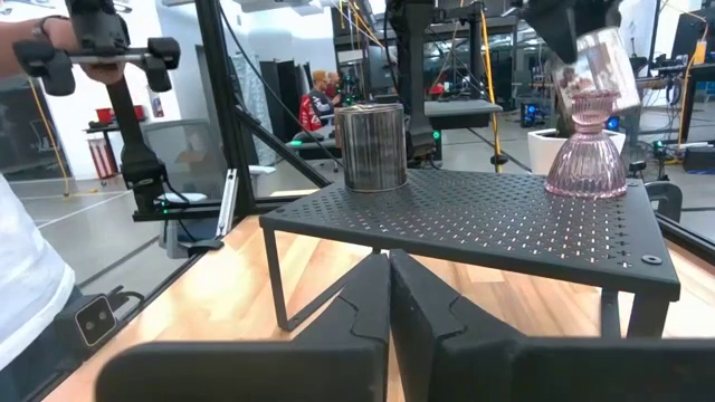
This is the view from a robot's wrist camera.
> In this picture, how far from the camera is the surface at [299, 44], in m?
4.500 metres.
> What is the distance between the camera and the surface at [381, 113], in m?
0.385 metres.
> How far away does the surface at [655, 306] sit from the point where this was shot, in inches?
7.8 inches.
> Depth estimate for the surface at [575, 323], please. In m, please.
0.372 metres.
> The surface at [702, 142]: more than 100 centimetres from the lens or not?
Yep.
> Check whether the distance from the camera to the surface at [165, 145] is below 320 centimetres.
Yep.
